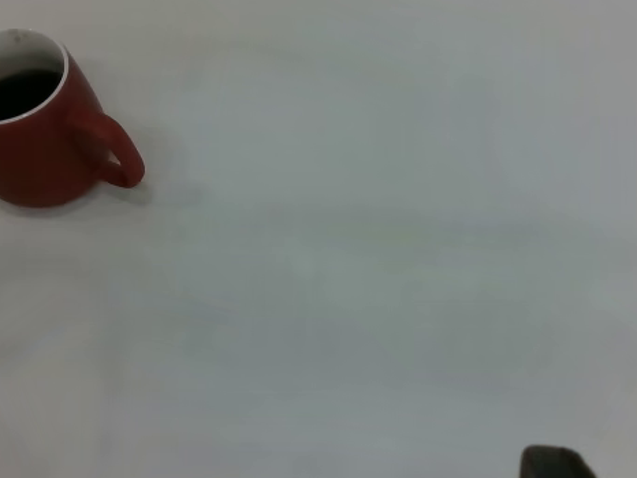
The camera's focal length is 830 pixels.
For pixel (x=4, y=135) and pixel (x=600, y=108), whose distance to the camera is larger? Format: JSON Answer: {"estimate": "pixel (x=600, y=108)"}
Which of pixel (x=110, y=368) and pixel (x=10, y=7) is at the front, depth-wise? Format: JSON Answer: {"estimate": "pixel (x=110, y=368)"}
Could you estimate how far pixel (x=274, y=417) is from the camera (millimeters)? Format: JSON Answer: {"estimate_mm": 498}
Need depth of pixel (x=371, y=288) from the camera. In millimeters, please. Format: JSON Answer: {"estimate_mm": 545}
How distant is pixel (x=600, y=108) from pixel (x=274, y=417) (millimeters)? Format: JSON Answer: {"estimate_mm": 340}
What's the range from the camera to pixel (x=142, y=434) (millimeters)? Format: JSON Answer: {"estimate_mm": 493}
